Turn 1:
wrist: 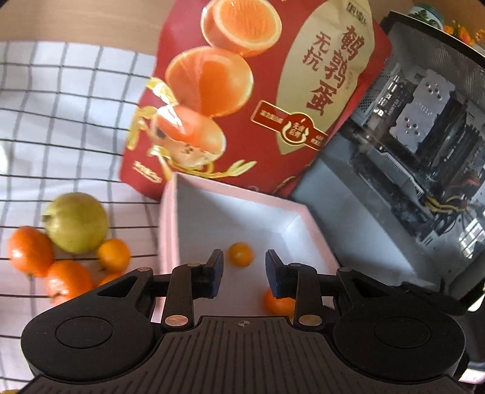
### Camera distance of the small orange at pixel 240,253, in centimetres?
26

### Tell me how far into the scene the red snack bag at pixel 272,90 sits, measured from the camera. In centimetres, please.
22

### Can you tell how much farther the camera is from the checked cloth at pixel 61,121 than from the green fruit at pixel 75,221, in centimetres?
5

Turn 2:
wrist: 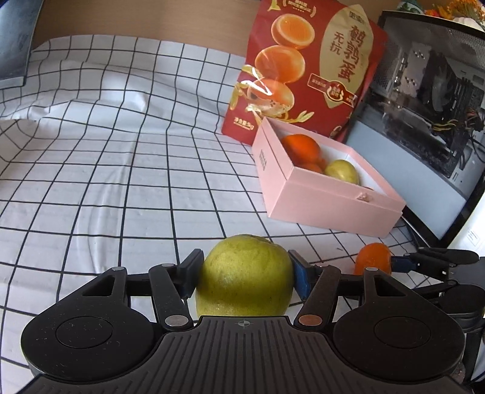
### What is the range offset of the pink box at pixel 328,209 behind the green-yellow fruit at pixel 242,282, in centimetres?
15

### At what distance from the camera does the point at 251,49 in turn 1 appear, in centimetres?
18

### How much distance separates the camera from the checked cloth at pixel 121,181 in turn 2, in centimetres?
23

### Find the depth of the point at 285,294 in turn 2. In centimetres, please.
11

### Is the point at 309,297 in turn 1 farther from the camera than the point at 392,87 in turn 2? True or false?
false

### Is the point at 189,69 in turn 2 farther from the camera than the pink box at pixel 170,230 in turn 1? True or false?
true

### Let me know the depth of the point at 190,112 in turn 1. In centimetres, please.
22

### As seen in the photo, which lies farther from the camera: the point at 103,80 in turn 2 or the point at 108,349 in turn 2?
point at 103,80 in turn 2

